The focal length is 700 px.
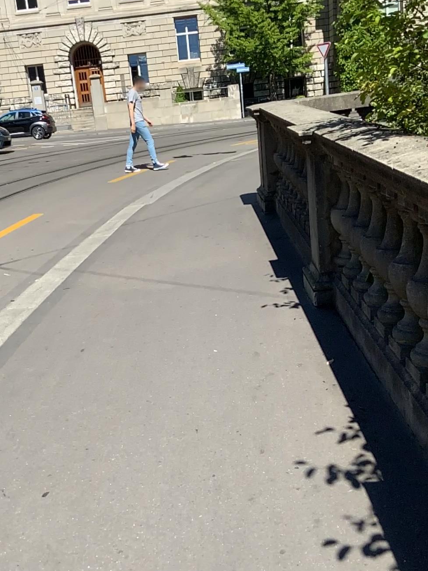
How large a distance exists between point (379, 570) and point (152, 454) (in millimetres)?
1068

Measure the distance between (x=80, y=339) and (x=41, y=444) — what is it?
1325 mm

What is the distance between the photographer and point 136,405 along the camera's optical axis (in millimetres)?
3263

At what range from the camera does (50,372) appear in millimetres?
3797

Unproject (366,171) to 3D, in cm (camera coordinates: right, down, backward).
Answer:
(70, -52, -325)

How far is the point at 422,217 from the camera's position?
2.35 metres

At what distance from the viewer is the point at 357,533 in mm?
2196

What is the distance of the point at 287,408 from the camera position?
308cm

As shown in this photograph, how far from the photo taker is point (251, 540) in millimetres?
2219

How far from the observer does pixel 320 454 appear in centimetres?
267

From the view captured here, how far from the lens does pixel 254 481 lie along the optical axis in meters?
2.54

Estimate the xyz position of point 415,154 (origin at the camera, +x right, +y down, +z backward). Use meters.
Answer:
(0.68, -0.44, -2.41)

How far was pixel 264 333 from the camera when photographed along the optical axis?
4.03 m

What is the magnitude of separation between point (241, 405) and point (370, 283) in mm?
981

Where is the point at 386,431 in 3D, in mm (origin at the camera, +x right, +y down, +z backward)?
(682, 579, -2793)

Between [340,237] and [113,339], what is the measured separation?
1.47m
